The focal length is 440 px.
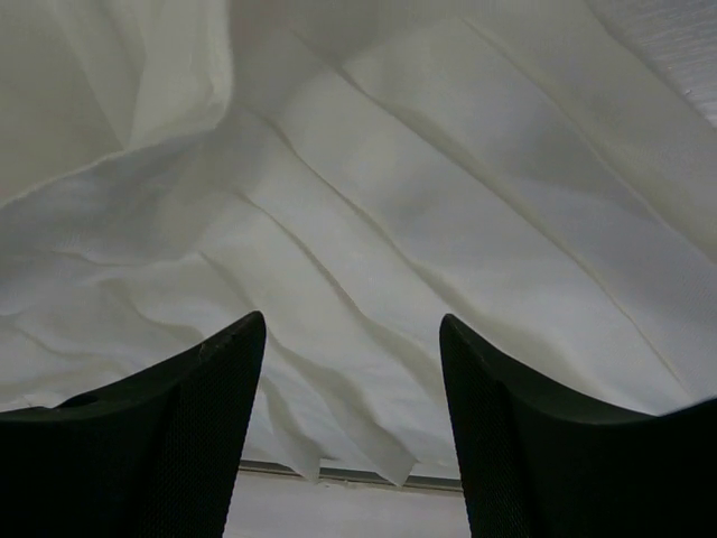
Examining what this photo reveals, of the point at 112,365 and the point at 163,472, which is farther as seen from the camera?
the point at 112,365

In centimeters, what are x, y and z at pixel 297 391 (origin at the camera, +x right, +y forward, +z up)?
(-4.9, 30.3, -8.7)

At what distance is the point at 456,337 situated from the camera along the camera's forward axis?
0.122 m

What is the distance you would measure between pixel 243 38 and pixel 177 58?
0.108 ft

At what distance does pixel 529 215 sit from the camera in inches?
7.37

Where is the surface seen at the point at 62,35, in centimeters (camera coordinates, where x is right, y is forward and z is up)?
(-13.7, 19.4, 10.3)

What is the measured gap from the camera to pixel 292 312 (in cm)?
26.1

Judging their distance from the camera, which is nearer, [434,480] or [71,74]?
[71,74]

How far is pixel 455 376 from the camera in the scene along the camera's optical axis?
123mm

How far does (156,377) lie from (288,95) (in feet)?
0.438

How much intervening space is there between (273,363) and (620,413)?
246 mm

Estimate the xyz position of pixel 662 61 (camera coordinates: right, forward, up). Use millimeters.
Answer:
(97, 143, 67)

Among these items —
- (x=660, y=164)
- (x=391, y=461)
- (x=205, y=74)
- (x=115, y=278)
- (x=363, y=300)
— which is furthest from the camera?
(x=391, y=461)

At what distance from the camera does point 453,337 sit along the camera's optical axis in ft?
0.419

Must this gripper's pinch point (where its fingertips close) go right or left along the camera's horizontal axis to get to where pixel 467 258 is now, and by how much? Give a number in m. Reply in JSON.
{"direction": "right", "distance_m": 0.053}

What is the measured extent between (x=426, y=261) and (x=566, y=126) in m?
0.086

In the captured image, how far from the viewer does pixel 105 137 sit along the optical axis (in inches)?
8.68

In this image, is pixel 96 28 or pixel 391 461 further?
pixel 391 461

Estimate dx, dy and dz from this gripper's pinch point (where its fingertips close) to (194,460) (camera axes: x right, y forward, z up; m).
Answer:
(-0.031, -0.058, -0.022)

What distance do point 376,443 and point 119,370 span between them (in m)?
0.215

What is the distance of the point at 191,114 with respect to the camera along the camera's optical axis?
0.196 m

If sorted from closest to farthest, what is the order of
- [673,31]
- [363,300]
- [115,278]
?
1. [673,31]
2. [363,300]
3. [115,278]

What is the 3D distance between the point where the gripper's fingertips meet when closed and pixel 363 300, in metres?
0.091

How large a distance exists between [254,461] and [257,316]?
313 millimetres

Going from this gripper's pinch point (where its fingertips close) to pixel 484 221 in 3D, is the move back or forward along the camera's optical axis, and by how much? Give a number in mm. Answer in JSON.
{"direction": "forward", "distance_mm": 45}

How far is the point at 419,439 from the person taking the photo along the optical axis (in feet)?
1.005

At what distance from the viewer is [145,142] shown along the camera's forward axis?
20.9cm
